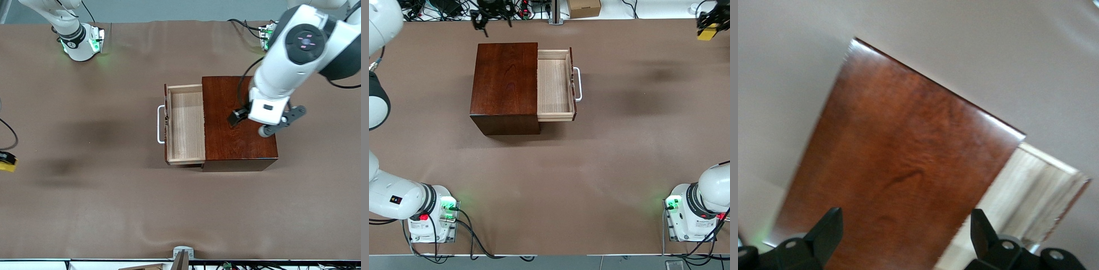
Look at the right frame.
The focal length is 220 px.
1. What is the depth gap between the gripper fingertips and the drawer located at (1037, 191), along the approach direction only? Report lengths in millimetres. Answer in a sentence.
Only counting the approach direction, the drawer located at (1037, 191) is forward of the fingertip plane by 234 mm.
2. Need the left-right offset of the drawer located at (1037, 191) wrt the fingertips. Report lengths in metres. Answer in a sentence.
The lateral move that lines the hand up with the drawer located at (1037, 191) is 0.227 m to the right.
